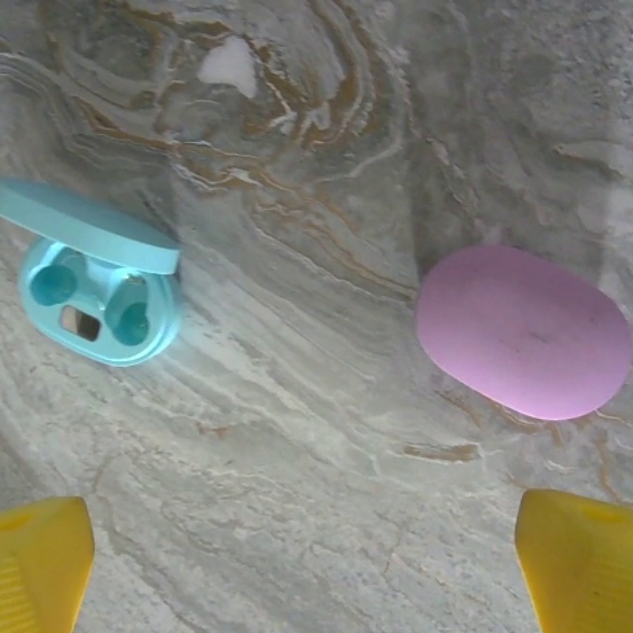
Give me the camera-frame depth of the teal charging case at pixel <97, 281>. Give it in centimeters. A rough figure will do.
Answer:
Looks like 18cm.
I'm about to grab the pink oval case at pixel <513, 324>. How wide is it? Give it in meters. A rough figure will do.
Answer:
Best guess: 0.04m.
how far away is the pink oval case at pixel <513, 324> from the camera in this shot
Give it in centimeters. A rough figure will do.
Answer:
Estimated at 14cm.
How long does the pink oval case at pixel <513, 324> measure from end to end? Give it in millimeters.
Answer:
close to 59mm
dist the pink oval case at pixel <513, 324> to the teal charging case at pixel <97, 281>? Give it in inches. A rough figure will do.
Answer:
approx 5in
